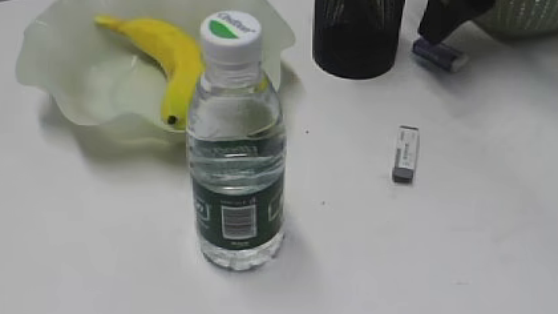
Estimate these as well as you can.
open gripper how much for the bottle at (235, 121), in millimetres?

54

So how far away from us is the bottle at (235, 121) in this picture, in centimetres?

34.7

